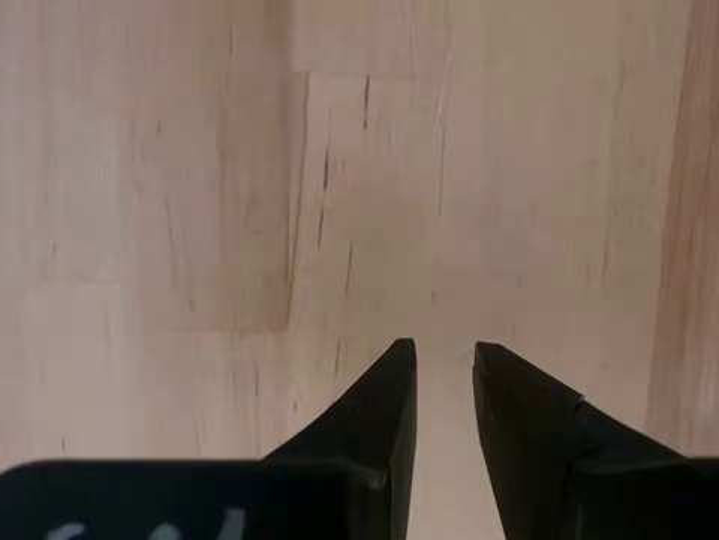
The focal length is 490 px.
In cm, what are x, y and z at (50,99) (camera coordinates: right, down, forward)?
(-8.1, -4.5, 13.7)

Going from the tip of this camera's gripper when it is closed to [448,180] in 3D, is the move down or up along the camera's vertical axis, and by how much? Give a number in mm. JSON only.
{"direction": "up", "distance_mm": 45}

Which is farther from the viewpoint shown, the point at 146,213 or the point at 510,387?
the point at 146,213

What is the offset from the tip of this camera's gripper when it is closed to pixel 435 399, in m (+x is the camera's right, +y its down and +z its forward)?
(0.002, 0.020, 0.037)

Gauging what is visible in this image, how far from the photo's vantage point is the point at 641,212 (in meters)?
0.138

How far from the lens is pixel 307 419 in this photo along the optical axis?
0.145 metres

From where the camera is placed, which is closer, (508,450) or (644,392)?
(508,450)

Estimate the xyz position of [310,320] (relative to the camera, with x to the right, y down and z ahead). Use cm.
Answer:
(-1.4, 1.4, 14.2)

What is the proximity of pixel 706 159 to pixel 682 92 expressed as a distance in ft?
0.070

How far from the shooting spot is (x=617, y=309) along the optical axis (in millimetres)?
141

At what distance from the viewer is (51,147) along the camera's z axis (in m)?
0.138

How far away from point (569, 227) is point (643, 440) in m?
0.089

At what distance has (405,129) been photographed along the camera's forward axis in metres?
0.137

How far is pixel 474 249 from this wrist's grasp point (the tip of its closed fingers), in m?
0.043

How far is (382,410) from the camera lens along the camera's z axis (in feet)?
0.236

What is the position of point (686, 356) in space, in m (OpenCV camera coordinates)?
(0.102, 0.027, 0.143)

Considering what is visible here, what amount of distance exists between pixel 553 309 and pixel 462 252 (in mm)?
33

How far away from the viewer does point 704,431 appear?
145mm

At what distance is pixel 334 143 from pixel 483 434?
0.280 ft

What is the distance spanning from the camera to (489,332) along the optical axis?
142 mm

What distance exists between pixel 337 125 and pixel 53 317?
0.311 feet

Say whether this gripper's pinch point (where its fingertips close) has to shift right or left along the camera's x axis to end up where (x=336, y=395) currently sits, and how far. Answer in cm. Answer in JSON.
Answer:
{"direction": "left", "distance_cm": 2.8}

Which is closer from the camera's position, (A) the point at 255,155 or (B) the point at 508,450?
(B) the point at 508,450

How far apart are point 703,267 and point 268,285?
5.16 inches

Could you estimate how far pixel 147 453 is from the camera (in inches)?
5.75
